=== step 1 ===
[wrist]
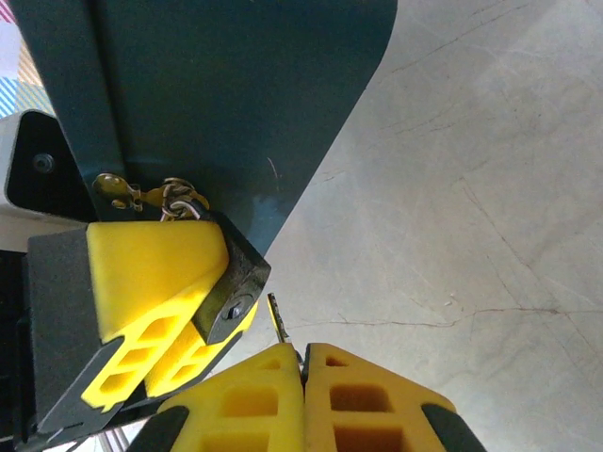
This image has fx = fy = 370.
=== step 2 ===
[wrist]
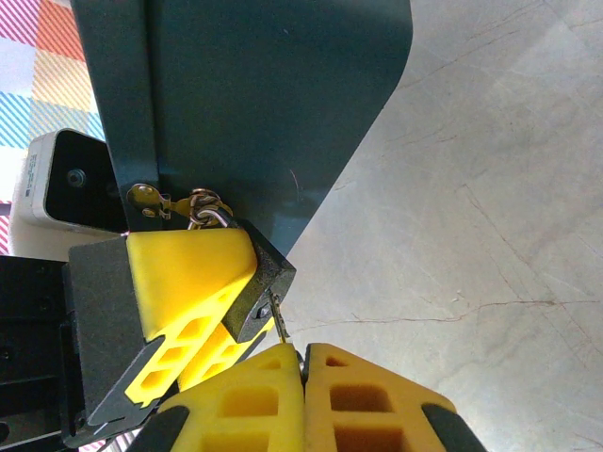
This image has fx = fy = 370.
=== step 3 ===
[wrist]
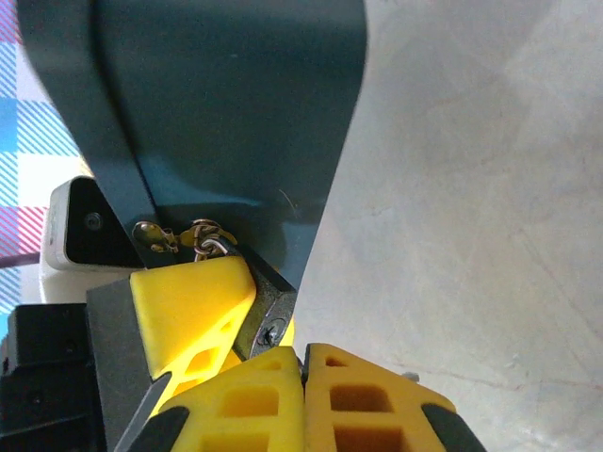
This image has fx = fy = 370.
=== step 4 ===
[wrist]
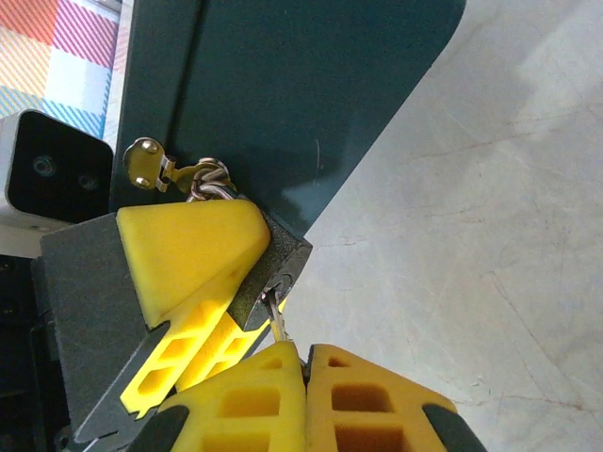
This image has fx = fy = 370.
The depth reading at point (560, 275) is 14.7 centimeters.
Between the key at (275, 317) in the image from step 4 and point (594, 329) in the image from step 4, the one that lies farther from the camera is point (594, 329) in the image from step 4.
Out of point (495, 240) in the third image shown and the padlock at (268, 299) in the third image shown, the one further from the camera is point (495, 240) in the third image shown.
